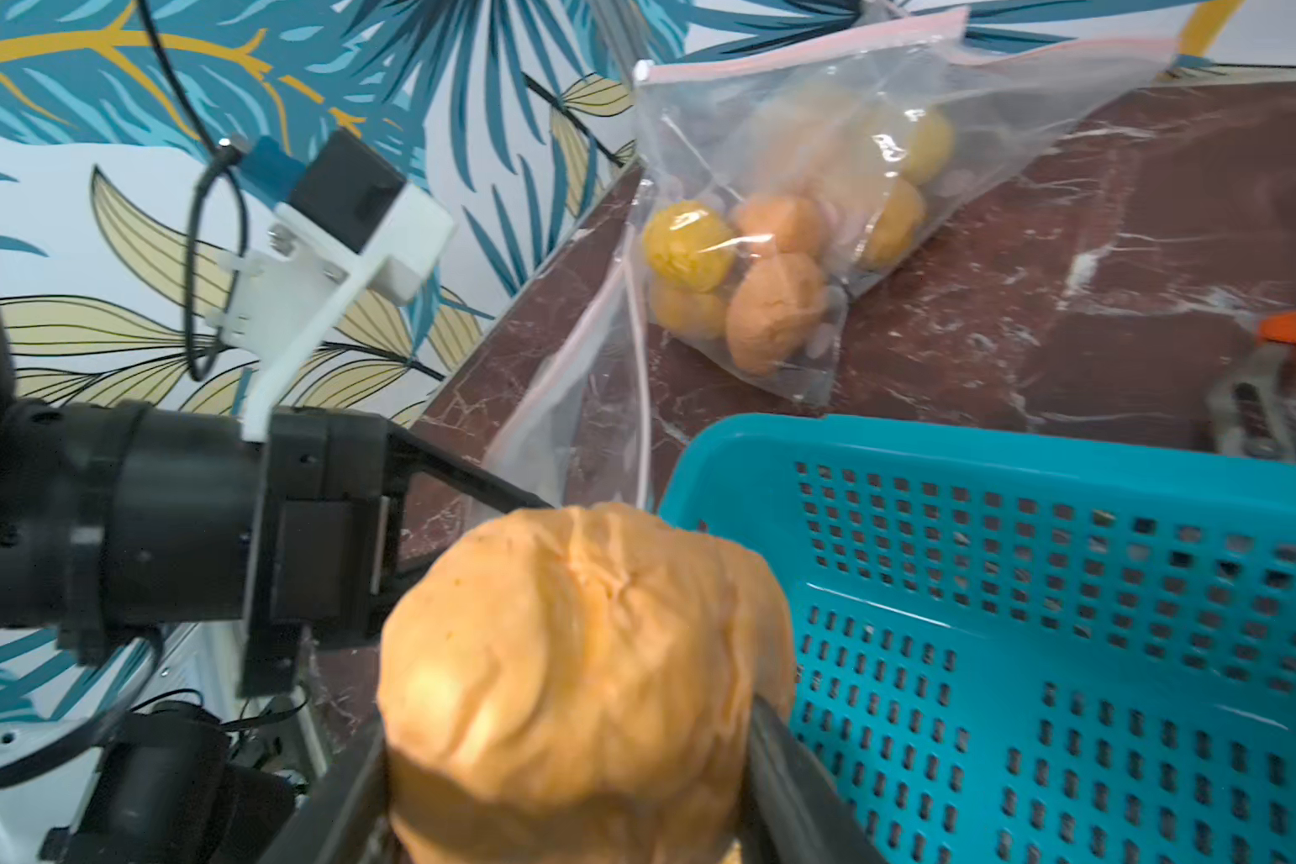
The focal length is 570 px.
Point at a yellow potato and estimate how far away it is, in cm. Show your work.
Position in the image: (685, 234)
Edges: (648, 224), (731, 265)
Size in the image = sqrt((731 - 648)**2 + (265 - 224)**2) = 93 px
Real size ~ 6.7 cm
Depth = focal length * real size / size in the image = 570 * 6.7 / 93 = 41.1 cm
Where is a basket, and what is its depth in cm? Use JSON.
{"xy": [1088, 717], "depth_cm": 23.6}
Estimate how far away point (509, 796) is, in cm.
6.9
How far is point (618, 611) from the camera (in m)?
0.077
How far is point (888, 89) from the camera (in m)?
0.331
